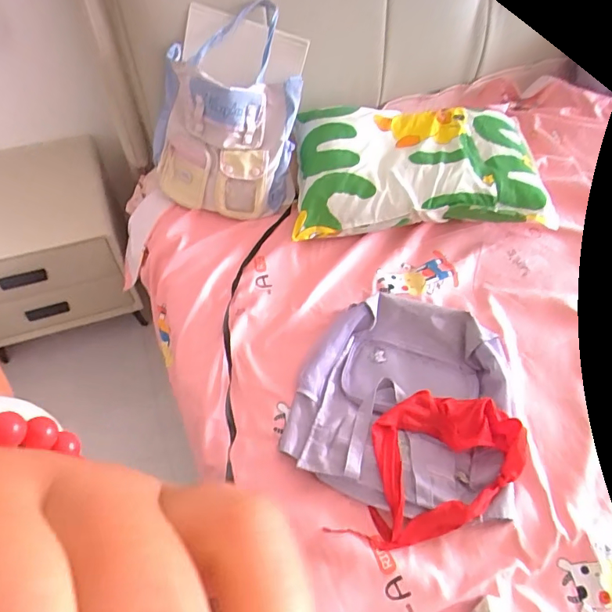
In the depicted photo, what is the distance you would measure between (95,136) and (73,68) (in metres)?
0.17

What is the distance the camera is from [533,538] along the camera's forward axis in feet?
2.24

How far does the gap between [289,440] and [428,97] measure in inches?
31.74

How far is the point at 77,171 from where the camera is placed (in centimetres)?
119.7

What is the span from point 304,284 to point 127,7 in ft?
2.11

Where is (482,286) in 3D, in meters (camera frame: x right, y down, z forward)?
(0.337, -0.038, 0.901)

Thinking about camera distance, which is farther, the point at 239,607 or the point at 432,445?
the point at 432,445

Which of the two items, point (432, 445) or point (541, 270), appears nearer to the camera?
point (432, 445)

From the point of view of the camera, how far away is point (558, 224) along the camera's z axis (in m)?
0.90

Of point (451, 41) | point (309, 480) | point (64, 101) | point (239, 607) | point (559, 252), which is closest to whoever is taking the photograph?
point (239, 607)

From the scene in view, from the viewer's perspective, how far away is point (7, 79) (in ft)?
3.42

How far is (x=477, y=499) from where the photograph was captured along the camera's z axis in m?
0.68

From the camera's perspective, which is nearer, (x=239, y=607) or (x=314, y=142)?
(x=239, y=607)

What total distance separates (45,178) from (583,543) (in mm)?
1336

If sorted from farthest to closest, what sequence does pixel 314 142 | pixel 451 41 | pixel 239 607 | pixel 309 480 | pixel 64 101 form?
pixel 451 41 → pixel 64 101 → pixel 314 142 → pixel 309 480 → pixel 239 607

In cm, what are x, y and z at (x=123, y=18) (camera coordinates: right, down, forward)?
(-37.1, -58.4, 95.9)

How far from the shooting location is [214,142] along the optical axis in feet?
3.18

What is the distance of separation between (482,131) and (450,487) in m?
0.67

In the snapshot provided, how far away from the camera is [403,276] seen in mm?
928

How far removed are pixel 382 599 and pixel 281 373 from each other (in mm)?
384

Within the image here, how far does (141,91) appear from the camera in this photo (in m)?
1.14

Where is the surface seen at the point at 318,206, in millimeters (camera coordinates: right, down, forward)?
(24, -201, 952)

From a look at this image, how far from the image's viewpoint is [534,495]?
0.70m
